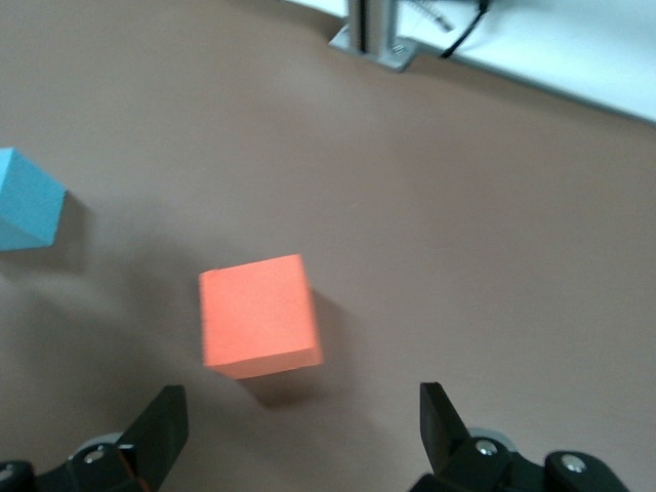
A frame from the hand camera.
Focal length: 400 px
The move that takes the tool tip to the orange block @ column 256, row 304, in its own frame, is thirty-two millimetres to the left, seventeen millimetres up and seventy-five millimetres forward.
